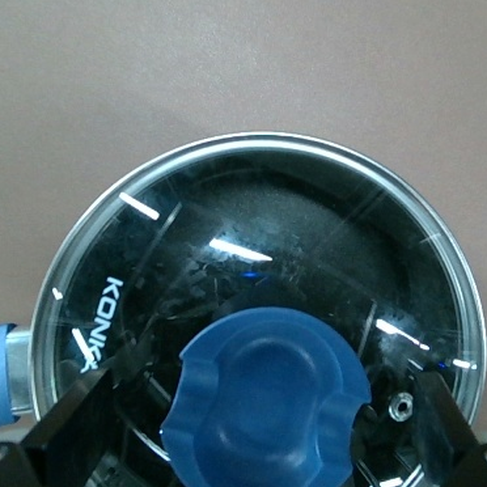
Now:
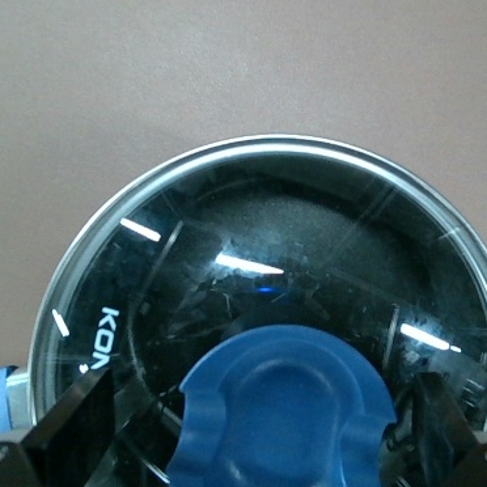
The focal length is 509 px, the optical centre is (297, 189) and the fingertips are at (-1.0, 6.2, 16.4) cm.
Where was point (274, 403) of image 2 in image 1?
[261, 377]
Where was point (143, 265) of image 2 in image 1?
[148, 241]
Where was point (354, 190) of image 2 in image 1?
[347, 190]
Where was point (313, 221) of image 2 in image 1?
[304, 215]
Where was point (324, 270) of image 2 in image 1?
[310, 261]
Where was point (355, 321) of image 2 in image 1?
[339, 311]
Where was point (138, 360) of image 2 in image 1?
[128, 332]
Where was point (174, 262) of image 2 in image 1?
[178, 241]
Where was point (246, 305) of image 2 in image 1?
[242, 287]
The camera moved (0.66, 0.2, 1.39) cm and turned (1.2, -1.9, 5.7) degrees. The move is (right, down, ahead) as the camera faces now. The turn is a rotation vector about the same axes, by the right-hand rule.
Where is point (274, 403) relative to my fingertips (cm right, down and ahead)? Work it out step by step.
Same point in image 1: (261, 377)
Lens distortion: small
With the camera's turn undone = (261, 377) rotated by (-1.2, 1.9, -5.7) degrees = (297, 391)
Shift in x = 297 - 274 = 23 px
Pixels from centre = 297 - 297 = 0 px
Depth = (focal length * move right - pixels from centre * move ahead) / shift = (509 * 0.66 - 0 * 1.39) / 23 = (335.94 - 0) / 23 = 335.94 / 23 = 14.6 cm
Right of the camera = (x - centre x) * depth / focal length = (274 - 297) * 14.6 / 509 = -0.7 cm
Down from the camera = (y - centre y) * depth / focal length = (403 - 189) * 14.6 / 509 = 6.1 cm
From the fingertips = (right, down, depth) - fingertips = (-0.7, 6.1, 14.6) - (-1.0, 6.2, 16.4) = (0.3, -0.1, -1.8) cm
Is that point where the fingertips would close? yes
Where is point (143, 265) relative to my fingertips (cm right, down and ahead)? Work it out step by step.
Same point in image 1: (148, 241)
Lens distortion: small
With the camera's turn undone = (148, 241) rotated by (-1.2, 1.9, -5.7) degrees = (172, 265)
Shift in x = 172 - 143 = 29 px
Pixels from centre = 172 - 297 = -125 px
Depth = (focal length * move right - pixels from centre * move ahead) / shift = (509 * 0.66 - (-125) * 1.39) / 29 = (335.94 - (-173.75)) / 29 = 509.69 / 29 = 17.6 cm
Right of the camera = (x - centre x) * depth / focal length = (143 - 297) * 17.6 / 509 = -5.3 cm
Down from the camera = (y - centre y) * depth / focal length = (265 - 189) * 17.6 / 509 = 2.6 cm
From the fingertips = (right, down, depth) - fingertips = (-5.3, 2.6, 17.6) - (-1.0, 6.2, 16.4) = (-4.3, -3.6, 1.2) cm
Is that point where the fingertips would close? no
